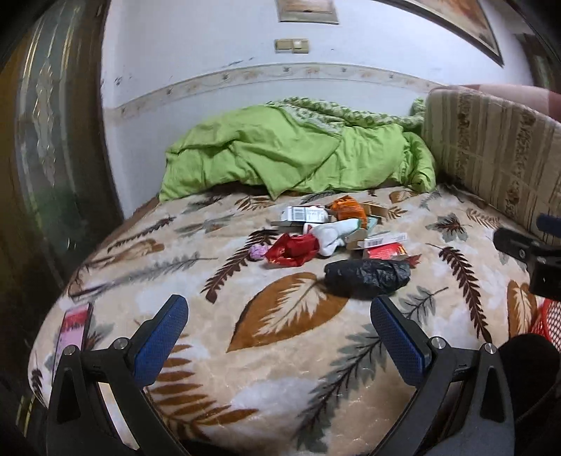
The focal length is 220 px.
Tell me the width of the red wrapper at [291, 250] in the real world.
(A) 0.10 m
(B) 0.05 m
B

